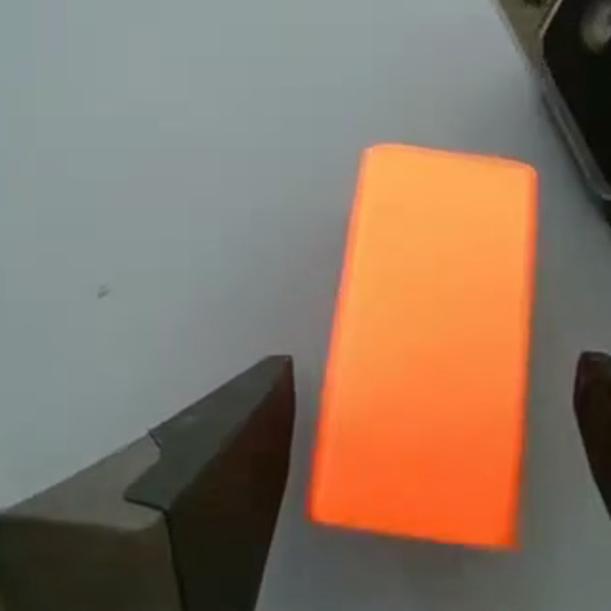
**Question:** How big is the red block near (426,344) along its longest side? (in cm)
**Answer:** That's around 6.1cm.

